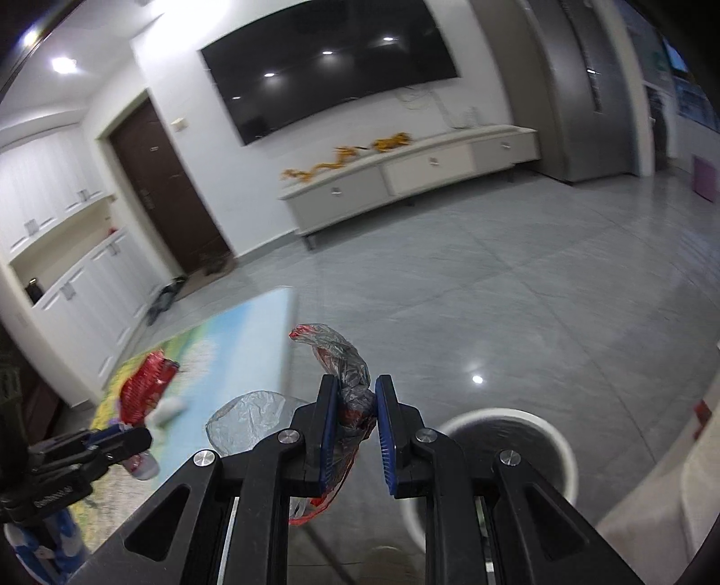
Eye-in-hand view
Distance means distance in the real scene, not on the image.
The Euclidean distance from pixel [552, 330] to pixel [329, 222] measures 139.7 centimeters.
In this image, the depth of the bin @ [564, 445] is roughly 27.6 centimeters.
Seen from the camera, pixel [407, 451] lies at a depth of 7.6 centimeters.
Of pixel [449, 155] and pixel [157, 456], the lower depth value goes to pixel [157, 456].
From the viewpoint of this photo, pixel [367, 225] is 178.1 centimeters away.
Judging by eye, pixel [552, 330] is 70.6 centimeters from the camera.
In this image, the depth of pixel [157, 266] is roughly 234.6 centimeters.
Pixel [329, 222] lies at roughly 168.0 centimeters from the camera.
